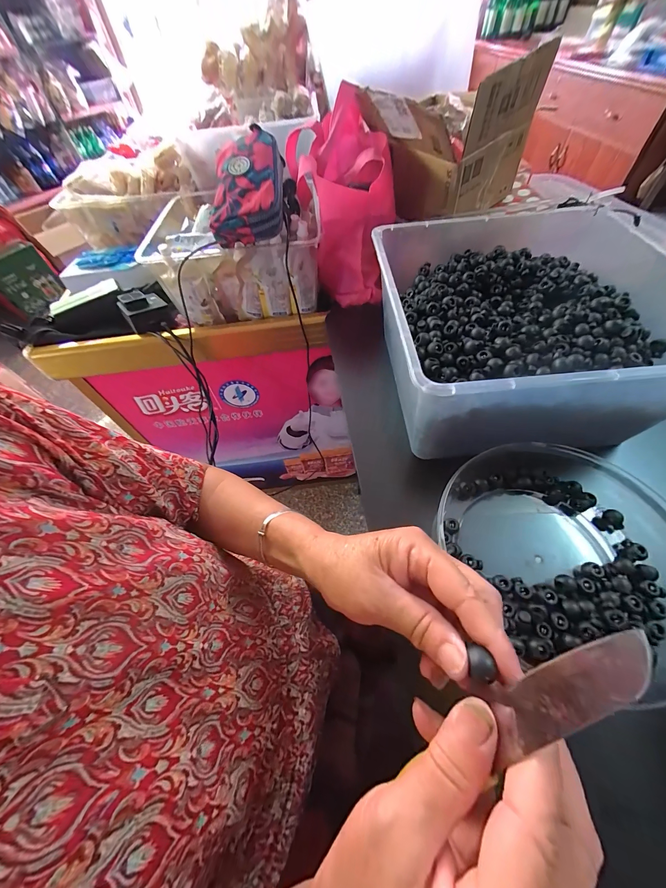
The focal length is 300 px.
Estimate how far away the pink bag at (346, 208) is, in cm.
52.8
